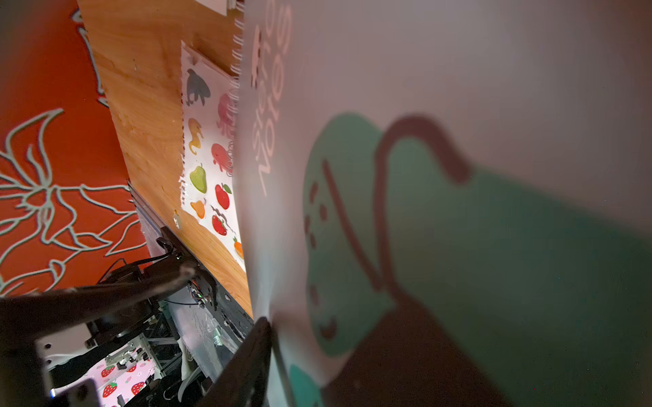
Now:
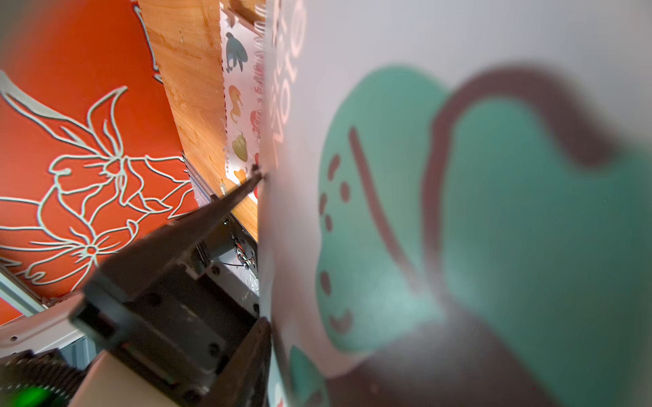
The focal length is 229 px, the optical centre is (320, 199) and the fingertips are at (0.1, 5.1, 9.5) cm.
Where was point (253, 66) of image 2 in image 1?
[216, 102]
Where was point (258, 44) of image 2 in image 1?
[234, 83]
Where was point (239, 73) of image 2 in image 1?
[200, 107]
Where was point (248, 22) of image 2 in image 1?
[211, 62]
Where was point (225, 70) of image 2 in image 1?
[185, 102]
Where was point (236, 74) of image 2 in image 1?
[197, 108]
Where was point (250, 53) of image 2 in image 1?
[215, 90]
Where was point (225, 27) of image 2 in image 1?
[187, 63]
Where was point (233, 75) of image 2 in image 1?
[193, 108]
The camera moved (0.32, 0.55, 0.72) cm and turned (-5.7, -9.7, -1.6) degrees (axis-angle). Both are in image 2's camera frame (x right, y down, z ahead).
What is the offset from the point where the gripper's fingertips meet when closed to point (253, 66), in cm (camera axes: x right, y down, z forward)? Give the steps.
Match in image 1: (216, 102)
Lens distortion: small, but non-square pixels can throw off triangulation
Depth by eye: about 19.9 cm
Right of the camera: about -5.8 cm
Down from the camera: about -10.8 cm
From the fingertips = (right, down, depth) - fingertips = (-5.8, -10.8, 19.9) - (0.1, 5.1, 9.5) = (-5.9, -15.9, 10.4) cm
Between the fingers? no
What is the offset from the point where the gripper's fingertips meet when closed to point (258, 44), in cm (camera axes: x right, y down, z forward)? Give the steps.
Match in image 1: (234, 83)
Lens distortion: small, but non-square pixels can throw off triangulation
Depth by eye: about 18.5 cm
Right of the camera: about -5.0 cm
Down from the camera: about -11.7 cm
From the fingertips = (right, down, depth) - fingertips = (-5.0, -11.7, 18.5) - (0.1, 5.1, 9.5) = (-5.1, -16.8, 9.0) cm
Between the fingers? no
